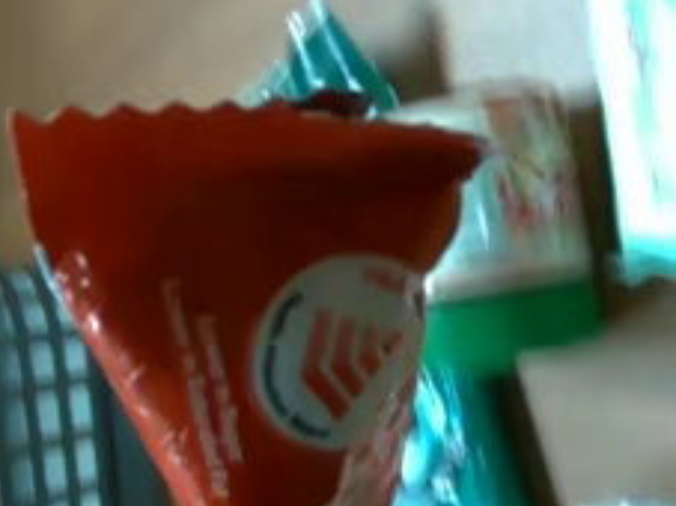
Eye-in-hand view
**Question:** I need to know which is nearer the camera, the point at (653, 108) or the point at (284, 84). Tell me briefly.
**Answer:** The point at (653, 108).

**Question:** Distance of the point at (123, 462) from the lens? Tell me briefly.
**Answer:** Roughly 0.626m from the viewpoint.

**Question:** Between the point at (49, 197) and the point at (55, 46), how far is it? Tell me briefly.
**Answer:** The distance is about 0.691m.

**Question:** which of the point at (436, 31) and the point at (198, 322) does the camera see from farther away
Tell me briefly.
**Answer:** It's the point at (436, 31).

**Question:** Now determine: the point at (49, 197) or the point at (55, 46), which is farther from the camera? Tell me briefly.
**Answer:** The point at (55, 46) sits farther back.

